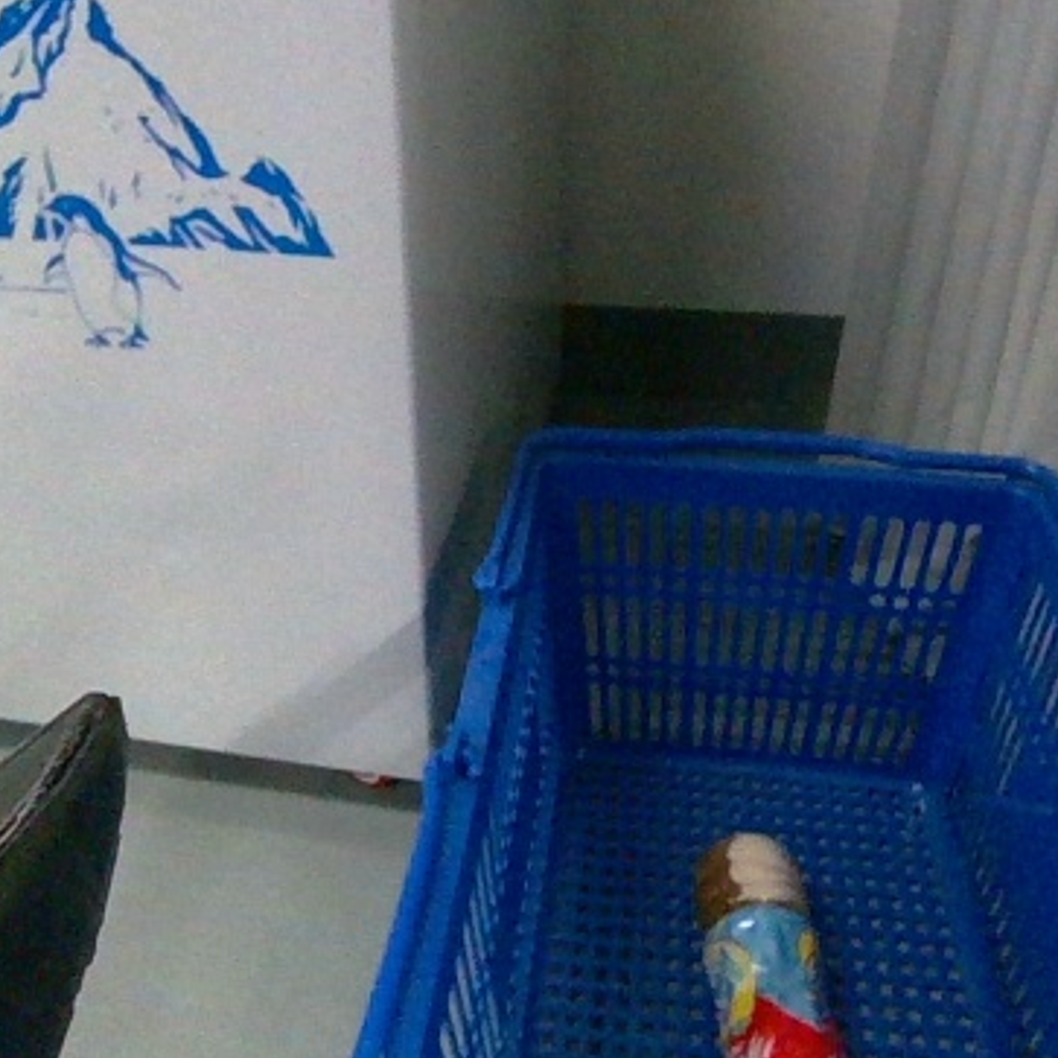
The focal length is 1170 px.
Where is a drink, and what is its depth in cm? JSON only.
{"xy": [765, 1036], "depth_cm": 57.5}
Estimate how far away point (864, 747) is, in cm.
76.0
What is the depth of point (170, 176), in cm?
53.1
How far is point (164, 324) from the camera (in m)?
0.571
